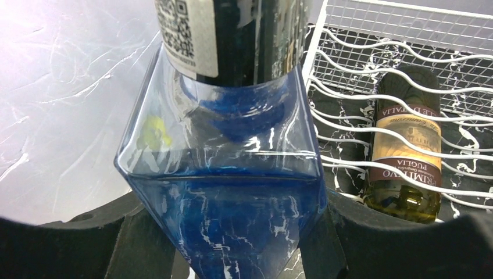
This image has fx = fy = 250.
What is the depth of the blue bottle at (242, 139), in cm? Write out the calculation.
True span ≈ 5.4 cm
Edges: (122, 139), (316, 139)
Span in pixels = 316 − 122 = 194 px
Depth = focal length × true span / span in pixels = 250 × 5.4 / 194 = 7.0 cm
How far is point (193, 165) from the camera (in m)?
0.064
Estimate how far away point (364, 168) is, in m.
0.334
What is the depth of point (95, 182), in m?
0.331
